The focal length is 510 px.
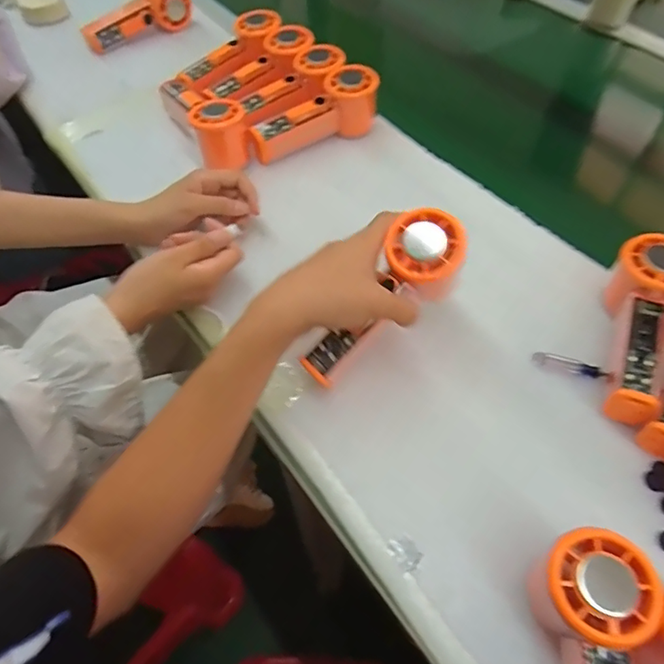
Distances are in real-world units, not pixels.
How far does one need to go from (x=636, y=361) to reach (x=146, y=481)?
35.9cm

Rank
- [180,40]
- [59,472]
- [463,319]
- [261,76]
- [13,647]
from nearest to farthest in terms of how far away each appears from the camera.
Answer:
[13,647] < [59,472] < [463,319] < [261,76] < [180,40]

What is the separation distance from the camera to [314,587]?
100.9cm

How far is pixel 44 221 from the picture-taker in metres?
0.452

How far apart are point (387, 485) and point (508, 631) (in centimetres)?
11.8

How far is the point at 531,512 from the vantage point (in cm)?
36.4

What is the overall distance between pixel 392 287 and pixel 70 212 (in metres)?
0.299

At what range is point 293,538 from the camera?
3.486ft

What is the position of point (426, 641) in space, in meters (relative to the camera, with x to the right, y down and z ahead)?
(0.058, 0.191, 0.316)

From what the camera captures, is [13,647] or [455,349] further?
[455,349]

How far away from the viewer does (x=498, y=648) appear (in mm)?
316

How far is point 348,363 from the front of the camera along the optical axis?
0.402 meters

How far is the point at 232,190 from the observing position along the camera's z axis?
0.493 meters

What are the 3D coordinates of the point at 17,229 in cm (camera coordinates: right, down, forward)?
(-27.7, -9.1, 45.1)

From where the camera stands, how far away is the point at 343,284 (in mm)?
341

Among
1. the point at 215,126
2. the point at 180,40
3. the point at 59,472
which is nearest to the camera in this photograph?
the point at 59,472

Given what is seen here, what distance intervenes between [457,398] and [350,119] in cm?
35.6

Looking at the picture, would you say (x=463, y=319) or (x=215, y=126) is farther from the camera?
(x=215, y=126)

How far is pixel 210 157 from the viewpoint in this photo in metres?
0.536

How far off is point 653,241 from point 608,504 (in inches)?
8.46

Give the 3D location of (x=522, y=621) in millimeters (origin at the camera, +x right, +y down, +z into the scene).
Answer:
(120, 183, 323)

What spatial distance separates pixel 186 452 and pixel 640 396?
12.58 inches

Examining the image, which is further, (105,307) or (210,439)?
(105,307)
